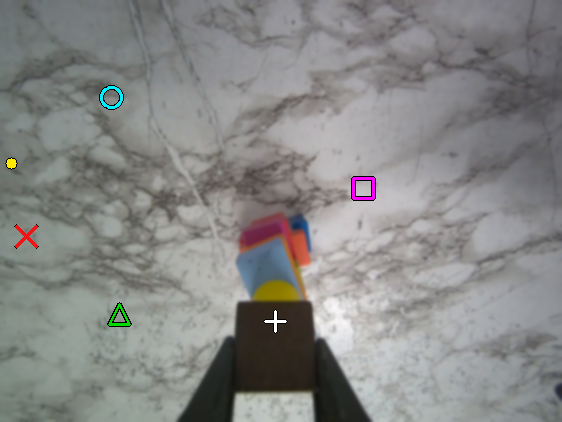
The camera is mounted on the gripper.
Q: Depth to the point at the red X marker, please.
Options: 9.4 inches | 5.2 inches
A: 9.4 inches
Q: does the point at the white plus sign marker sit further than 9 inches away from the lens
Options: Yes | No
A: No
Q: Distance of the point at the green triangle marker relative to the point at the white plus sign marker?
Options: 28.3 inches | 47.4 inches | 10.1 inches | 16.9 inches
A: 10.1 inches
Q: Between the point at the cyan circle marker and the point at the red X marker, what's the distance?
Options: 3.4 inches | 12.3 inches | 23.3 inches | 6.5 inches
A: 6.5 inches
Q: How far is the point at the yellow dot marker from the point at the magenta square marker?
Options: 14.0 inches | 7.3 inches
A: 14.0 inches
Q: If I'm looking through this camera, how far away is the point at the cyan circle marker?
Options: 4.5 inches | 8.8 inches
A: 8.8 inches
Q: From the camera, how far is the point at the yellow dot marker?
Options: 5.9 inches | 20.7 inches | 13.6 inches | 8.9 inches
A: 8.9 inches
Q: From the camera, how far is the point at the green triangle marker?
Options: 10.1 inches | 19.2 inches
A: 10.1 inches
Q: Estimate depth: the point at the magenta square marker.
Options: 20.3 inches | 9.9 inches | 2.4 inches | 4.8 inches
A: 9.9 inches
